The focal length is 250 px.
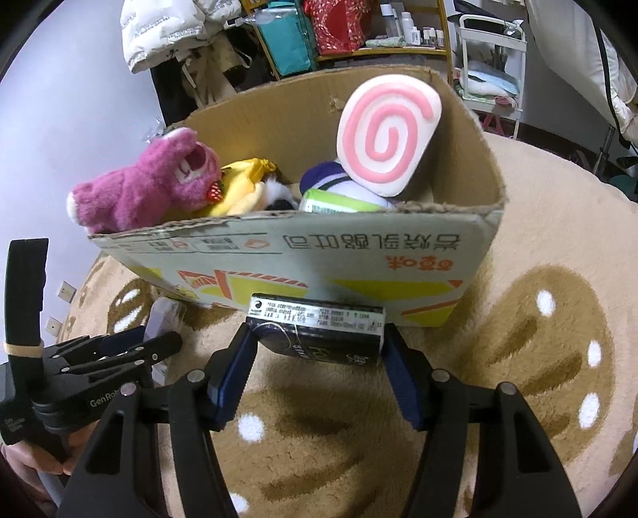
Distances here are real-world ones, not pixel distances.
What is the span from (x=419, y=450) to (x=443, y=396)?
0.284 feet

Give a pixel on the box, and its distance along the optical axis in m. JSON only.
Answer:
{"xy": [319, 259], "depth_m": 0.088}

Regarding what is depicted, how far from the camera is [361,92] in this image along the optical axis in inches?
4.37

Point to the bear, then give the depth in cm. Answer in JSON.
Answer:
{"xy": [148, 183], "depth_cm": 11.3}

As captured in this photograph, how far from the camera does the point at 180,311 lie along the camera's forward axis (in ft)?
0.628

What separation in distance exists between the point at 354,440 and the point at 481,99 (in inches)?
32.20

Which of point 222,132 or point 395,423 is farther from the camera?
point 222,132

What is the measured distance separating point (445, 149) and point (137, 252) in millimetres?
198

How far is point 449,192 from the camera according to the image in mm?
129

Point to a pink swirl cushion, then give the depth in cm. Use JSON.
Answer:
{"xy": [387, 136], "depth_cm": 12.1}

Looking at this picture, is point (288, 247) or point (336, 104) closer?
point (288, 247)

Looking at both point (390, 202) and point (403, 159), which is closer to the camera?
point (403, 159)

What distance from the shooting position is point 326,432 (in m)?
0.128

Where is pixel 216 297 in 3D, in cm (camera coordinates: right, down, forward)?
(-7.3, 2.3, 16.6)

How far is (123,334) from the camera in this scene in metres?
0.166

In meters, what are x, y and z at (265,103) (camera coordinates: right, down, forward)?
(-0.042, -0.131, 0.167)

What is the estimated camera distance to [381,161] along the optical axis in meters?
0.132

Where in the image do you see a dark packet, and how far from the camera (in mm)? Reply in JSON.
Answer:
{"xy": [319, 335], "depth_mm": 102}

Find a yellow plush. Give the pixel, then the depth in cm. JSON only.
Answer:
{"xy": [239, 191], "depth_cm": 16.4}

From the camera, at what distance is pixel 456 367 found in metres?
0.125

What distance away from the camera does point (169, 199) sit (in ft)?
0.432

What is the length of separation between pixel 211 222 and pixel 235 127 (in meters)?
0.163
